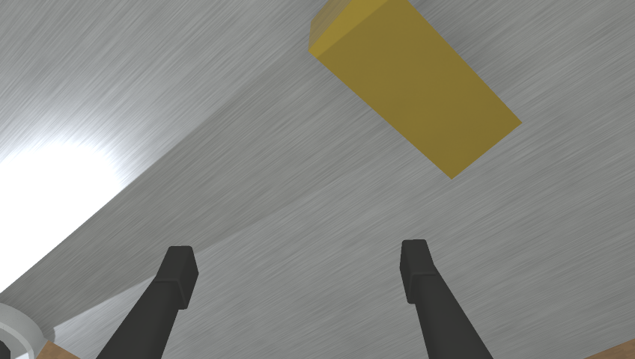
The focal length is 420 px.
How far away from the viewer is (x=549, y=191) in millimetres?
317

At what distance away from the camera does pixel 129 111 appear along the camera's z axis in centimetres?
28.6

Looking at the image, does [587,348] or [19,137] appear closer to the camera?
[19,137]

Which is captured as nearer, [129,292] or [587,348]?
[129,292]

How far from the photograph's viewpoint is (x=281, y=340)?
410mm

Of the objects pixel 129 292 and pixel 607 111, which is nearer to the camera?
pixel 607 111

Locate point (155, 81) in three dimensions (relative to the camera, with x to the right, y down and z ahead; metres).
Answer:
(-0.107, -0.065, 0.275)

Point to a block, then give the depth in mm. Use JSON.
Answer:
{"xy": [411, 79], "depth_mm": 200}

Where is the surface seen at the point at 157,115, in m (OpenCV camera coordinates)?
(-0.111, -0.044, 0.287)

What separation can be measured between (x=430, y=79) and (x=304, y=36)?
0.313 feet

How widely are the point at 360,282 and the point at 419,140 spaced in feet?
0.619

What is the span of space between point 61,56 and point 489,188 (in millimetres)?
312

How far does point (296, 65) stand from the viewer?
269mm

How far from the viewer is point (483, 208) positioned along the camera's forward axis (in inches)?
12.82

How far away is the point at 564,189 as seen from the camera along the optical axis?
1.038ft

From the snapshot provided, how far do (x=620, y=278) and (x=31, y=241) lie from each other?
505 millimetres

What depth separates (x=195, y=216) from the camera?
332mm

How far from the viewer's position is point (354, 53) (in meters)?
0.193
